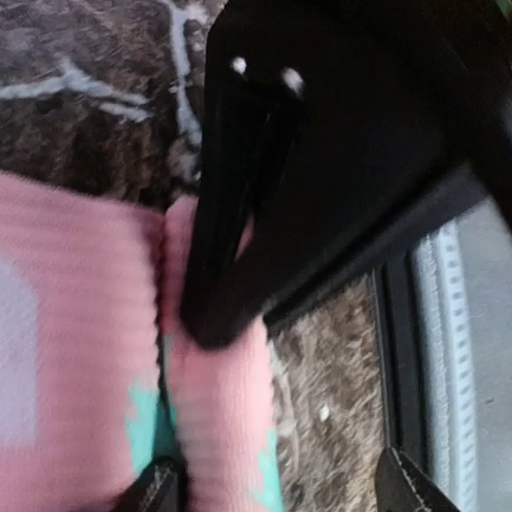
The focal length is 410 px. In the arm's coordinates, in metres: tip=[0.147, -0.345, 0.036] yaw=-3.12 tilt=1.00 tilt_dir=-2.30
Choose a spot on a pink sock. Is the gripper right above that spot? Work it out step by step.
Pink sock: pixel (220, 388)
Going straight down, the gripper lands at: (219, 458)
Error right in the image ≈ -0.017 m
Error up in the image ≈ 0.023 m
Image right, in the arm's axes = (cos(yaw), sin(yaw)) = (cos(-3.12), sin(-3.12)) = (-1.000, -0.022)
Image up, in the arm's axes = (-sin(yaw), cos(yaw)) = (0.022, -1.000)
Move = error right × image right + error up × image up = -0.017 × (-1.000, -0.022) + 0.023 × (0.022, -1.000) = (0.018, -0.023) m
Target = tip + move = (0.147, -0.345) + (0.018, -0.023) = (0.165, -0.368) m
Distance to move = √(0.018² + (-0.023)²) = 0.029 m
Lined up (within 0.02 m)? 0.029 ≥ 0.02, so no
